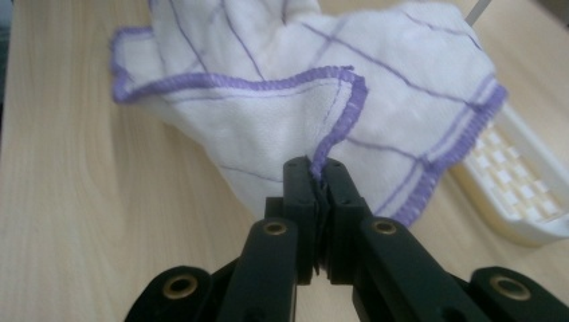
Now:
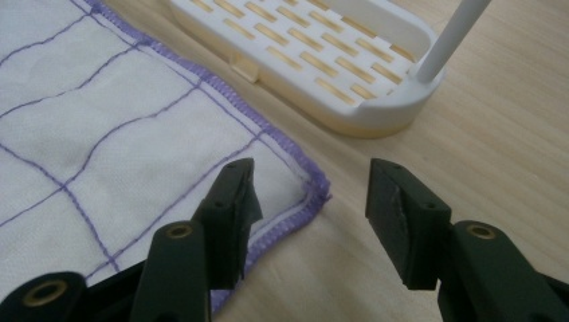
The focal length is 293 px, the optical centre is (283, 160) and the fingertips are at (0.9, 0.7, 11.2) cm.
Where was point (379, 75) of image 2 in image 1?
[534, 206]
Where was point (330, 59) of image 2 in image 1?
[504, 180]
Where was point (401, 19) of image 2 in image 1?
[565, 180]
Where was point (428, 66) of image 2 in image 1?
out of view
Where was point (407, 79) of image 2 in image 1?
[553, 218]
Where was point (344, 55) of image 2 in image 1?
[513, 182]
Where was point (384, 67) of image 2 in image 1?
[539, 202]
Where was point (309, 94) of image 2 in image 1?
[486, 196]
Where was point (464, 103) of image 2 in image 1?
out of view
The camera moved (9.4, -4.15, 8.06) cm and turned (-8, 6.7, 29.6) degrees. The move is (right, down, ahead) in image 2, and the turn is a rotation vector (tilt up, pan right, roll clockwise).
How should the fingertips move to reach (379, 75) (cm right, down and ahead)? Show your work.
Match in image 1: (534, 206)
Lens distortion: small
With the camera's turn undone = (534, 206) rotated by (8, -6.7, -29.6) degrees = (465, 52)
Disparity in x = 465 − 379 = 86 px
Pixels from centre = 465 − 283 = 182 px
Depth = (focal length × move right − pixels from centre × move ahead) / disparity = (293 × 9.4 − 182 × 8.06) / 86 = (2754.2 − 1466.92) / 86 = 1287.28 / 86 = 15.0 cm
Right of the camera = (x − centre x) × depth / focal length = (379 − 283) × 15.0 / 293 = 4.9 cm
Down from the camera = (y − centre y) × depth / focal length = (75 − 160) × 15.0 / 293 = -4.4 cm
Offset = (right, down, depth) − fingertips = (4.9, -4.4, 15.0) − (0.9, 0.7, 11.2) = (4.0, -5.1, 3.8) cm
Would closing now pinch that exact spot? no
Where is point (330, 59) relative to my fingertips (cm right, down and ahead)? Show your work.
Match in image 1: (504, 180)
Lens distortion: small
With the camera's turn undone = (504, 180) rotated by (8, -6.7, -29.6) degrees = (433, 43)
Disparity in x = 433 − 330 = 103 px
Pixels from centre = 433 − 283 = 150 px
Depth = (focal length × move right − pixels from centre × move ahead) / disparity = (293 × 9.4 − 150 × 8.06) / 103 = (2754.2 − 1209) / 103 = 1545.2 / 103 = 15.0 cm
Right of the camera = (x − centre x) × depth / focal length = (330 − 283) × 15.0 / 293 = 2.4 cm
Down from the camera = (y − centre y) × depth / focal length = (59 − 160) × 15.0 / 293 = -5.2 cm
Offset = (right, down, depth) − fingertips = (2.4, -5.2, 15.0) − (0.9, 0.7, 11.2) = (1.5, -5.9, 3.8) cm
Would closing now pinch that exact spot? no
